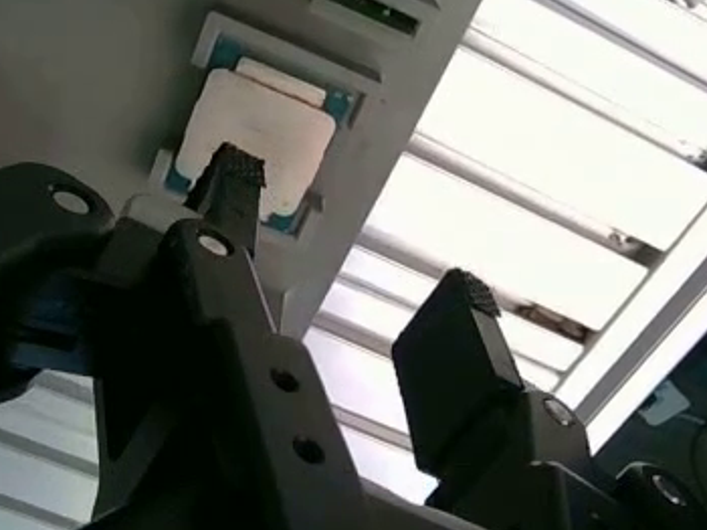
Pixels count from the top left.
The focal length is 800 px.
what is distance of the spot at pixel (542, 528) to the camera
Measure in metres. No need to be exact. Leave out the unit.

0.09

Camera distance of the spot at pixel (172, 15) (metres)? No need to be exact. Leave out the unit.

0.25

Say which is more distant from the camera: the spot at pixel (184, 308) or the spot at pixel (415, 41).

spot at pixel (415, 41)

